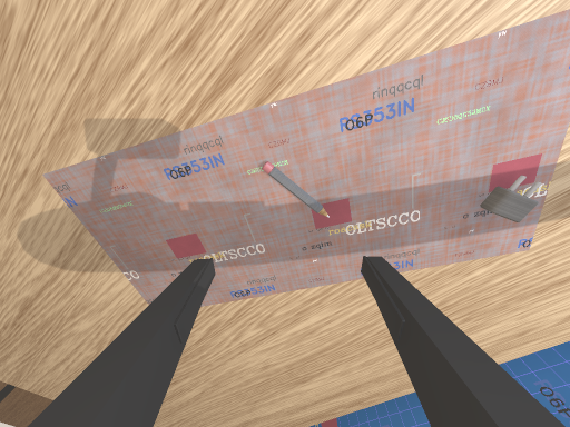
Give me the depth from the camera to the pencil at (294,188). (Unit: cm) 21.2 centimeters, roughly.
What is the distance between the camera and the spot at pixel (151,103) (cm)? Depth: 18.9 centimeters.
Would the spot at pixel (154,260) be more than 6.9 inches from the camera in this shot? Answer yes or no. yes
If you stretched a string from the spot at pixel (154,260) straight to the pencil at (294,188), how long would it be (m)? Close to 0.214 meters.
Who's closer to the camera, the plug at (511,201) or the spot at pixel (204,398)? It looks like the plug at (511,201) is nearer.
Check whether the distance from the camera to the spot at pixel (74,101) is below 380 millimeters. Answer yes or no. yes
